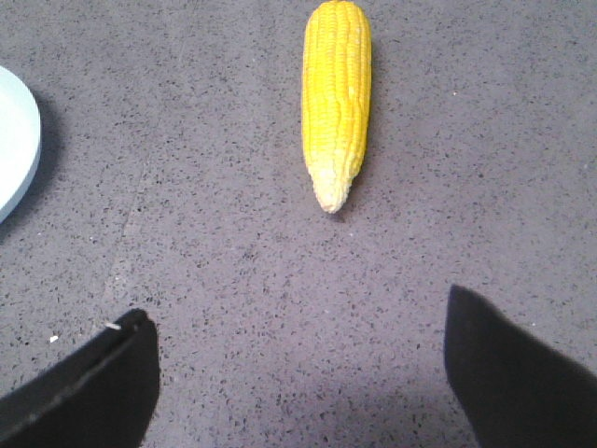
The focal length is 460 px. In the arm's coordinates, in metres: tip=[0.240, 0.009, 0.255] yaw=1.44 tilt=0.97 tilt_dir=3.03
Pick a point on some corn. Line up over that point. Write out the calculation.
Corn: at (337, 56)
Going straight down, the gripper lands at: (318, 438)
Offset right in the image ≈ 0.024 m
Offset up in the image ≈ 0.234 m
Image right, in the arm's axes = (cos(yaw), sin(yaw)) = (cos(1.44), sin(1.44)) = (0.130, 0.991)
Image up, in the arm's axes = (-sin(yaw), cos(yaw)) = (-0.991, 0.130)
Move = offset right · image right + offset up · image up = 0.024 · (0.130, 0.991) + 0.234 · (-0.991, 0.130) = (-0.229, 0.054) m
Goal = tip + move = (0.240, 0.009) + (-0.229, 0.054) = (0.011, 0.063) m
Distance to move = √((-0.229)² + 0.054²) = 0.235 m
Lined up before moving (within 0.02 m)? 0.235 ≥ 0.02, so no
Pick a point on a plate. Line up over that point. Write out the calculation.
Plate: at (20, 112)
Going straight down, the gripper lands at: (318, 438)
Offset right in the image ≈ -0.214 m
Offset up in the image ≈ 0.222 m
Image right, in the arm's axes = (cos(yaw), sin(yaw)) = (cos(1.44), sin(1.44)) = (0.130, 0.991)
Image up, in the arm's axes = (-sin(yaw), cos(yaw)) = (-0.991, 0.130)
Move = offset right · image right + offset up · image up = -0.214 · (0.130, 0.991) + 0.222 · (-0.991, 0.130) = (-0.248, -0.183) m
Goal = tip + move = (0.240, 0.009) + (-0.248, -0.183) = (-0.008, -0.174) m
Distance to move = √((-0.248)² + (-0.183)²) = 0.308 m
Lined up before moving (within 0.02 m)? 0.308 ≥ 0.02, so no
